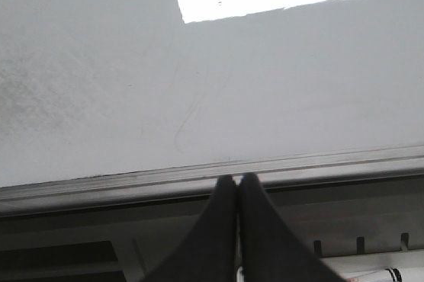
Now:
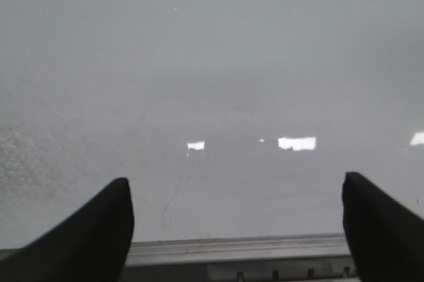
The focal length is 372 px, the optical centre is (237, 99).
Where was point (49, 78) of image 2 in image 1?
[61, 7]
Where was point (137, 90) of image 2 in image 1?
[147, 10]
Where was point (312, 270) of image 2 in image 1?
[361, 236]
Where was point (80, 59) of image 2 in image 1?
out of view
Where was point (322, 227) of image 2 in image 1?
[362, 140]
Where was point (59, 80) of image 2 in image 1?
[70, 8]
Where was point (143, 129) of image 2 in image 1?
[154, 49]
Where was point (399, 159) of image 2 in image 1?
out of view
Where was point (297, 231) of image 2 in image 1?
[331, 147]
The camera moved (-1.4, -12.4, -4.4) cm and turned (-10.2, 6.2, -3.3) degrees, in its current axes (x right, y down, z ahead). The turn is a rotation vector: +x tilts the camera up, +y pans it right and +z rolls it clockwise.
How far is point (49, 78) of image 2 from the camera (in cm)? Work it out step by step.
Same point in image 1: (61, 7)
Lens distortion: small
With the camera's turn undone = (61, 7) rotated by (10.2, -6.2, 3.3) degrees = (3, -89)
Shift in y = -89 - 78 = -167 px
Pixels from centre = -89 - 99 = -188 px
Depth = (focal length · move down - pixels from centre · move ahead) / shift = (372 · (-12.4) - (-188) · (-4.4)) / (-167) = (-4612.8 - 827.2) / (-167) = -5440 / (-167) = 32.6 cm
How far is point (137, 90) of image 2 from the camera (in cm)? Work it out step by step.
Same point in image 1: (147, 10)
Lens distortion: small
With the camera's turn undone = (147, 10) rotated by (10.2, -6.2, 3.3) degrees = (104, -75)
Shift in y = -75 - 90 = -165 px
Pixels from centre = -75 - 99 = -174 px
Depth = (focal length · move down - pixels from centre · move ahead) / shift = (372 · (-12.4) - (-174) · (-4.4)) / (-165) = (-4612.8 - 765.6) / (-165) = -5378.4 / (-165) = 32.6 cm
